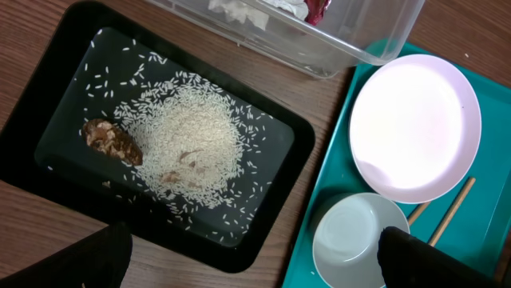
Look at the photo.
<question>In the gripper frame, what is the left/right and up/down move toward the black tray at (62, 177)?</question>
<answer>Left: 207mm, down: 80mm</answer>
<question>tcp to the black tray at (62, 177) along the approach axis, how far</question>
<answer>~160mm</answer>
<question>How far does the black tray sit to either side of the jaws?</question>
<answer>Left: 207mm</answer>
